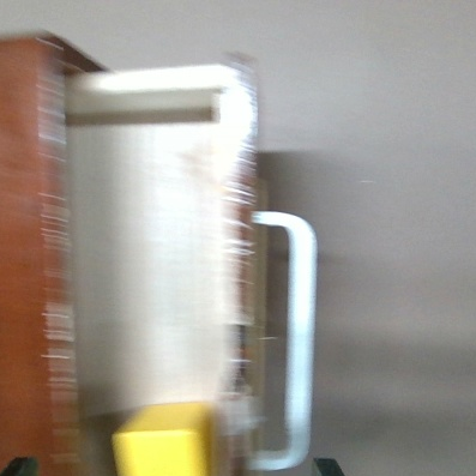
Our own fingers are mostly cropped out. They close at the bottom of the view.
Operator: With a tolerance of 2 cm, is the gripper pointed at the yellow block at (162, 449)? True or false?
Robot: false
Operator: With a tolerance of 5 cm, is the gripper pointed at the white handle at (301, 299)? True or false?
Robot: false
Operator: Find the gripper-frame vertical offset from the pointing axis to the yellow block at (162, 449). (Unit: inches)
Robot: The up/down offset of the yellow block at (162, 449) from the tool axis, in the tool frame, is 2 in down.
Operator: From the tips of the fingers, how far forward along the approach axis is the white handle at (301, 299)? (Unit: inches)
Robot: Ignoring sideways offset, the white handle at (301, 299) is ahead of the fingertips along the approach axis by 11 in.
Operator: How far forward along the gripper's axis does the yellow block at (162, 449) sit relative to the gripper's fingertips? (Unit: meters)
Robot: The yellow block at (162, 449) lies ahead of the gripper tips, along the gripper axis, by 0.13 m.
